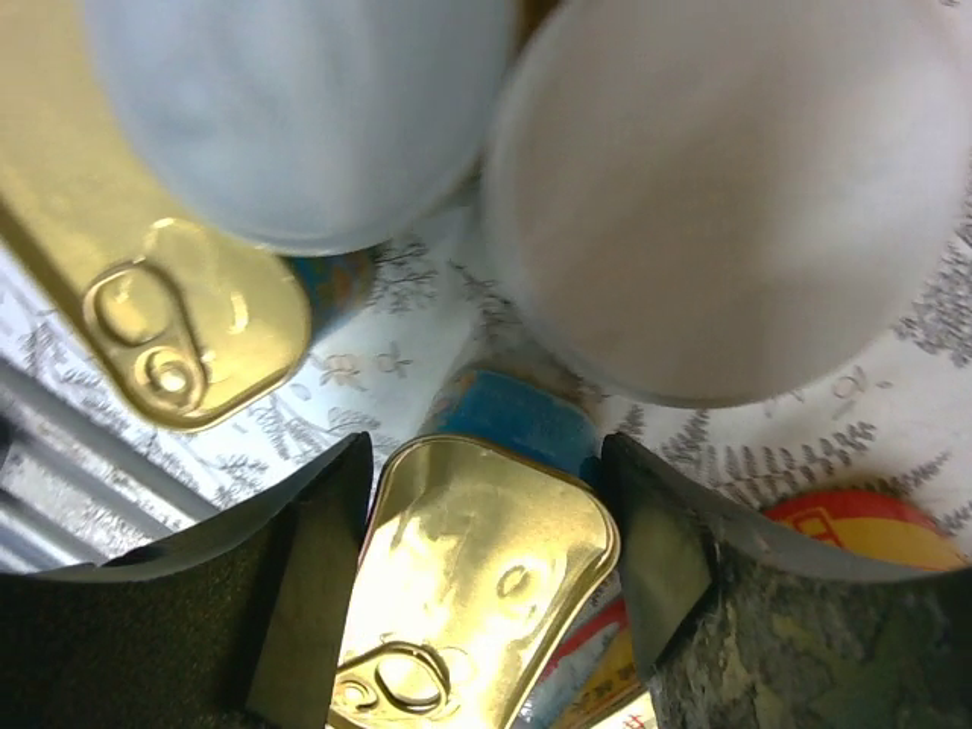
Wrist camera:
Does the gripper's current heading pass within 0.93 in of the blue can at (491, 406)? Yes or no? yes
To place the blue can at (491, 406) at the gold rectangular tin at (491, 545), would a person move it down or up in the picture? down
